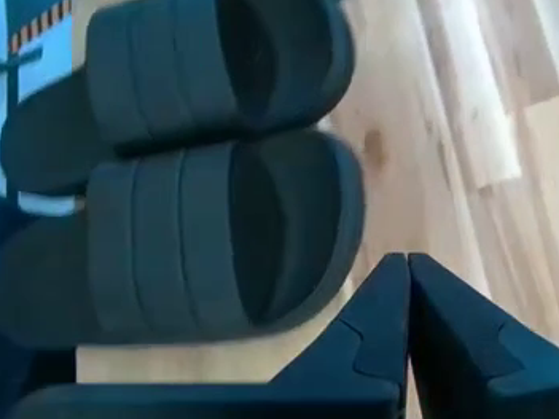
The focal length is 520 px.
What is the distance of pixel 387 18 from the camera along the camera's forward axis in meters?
0.44

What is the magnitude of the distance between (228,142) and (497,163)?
0.22m

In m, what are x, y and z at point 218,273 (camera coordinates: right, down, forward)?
(-0.026, 0.029, 0.245)

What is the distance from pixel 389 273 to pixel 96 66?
238mm

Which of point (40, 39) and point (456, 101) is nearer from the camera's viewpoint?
point (456, 101)

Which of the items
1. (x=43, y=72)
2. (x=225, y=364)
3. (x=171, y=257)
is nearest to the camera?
(x=171, y=257)

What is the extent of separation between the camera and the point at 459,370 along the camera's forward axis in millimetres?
66

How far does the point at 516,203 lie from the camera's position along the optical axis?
1.169 feet

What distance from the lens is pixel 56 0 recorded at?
8.182ft

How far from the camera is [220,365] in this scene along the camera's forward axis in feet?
0.97

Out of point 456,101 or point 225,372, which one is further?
point 456,101

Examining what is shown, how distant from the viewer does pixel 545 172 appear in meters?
0.35

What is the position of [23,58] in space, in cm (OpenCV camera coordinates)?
(-115.1, -69.4, 251.8)

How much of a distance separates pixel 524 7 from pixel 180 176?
0.983 ft

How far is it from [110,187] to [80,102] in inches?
3.70

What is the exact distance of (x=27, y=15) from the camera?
259.3 cm

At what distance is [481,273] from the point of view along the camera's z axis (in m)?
0.36

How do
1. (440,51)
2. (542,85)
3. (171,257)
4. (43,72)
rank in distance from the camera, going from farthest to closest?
1. (43,72)
2. (440,51)
3. (542,85)
4. (171,257)

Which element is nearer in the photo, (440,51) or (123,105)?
(123,105)

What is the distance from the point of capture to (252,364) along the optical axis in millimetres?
286

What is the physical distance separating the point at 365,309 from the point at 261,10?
25.2 centimetres

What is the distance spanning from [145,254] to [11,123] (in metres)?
0.18

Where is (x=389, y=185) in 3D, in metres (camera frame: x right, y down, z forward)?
(0.090, -0.020, 0.414)
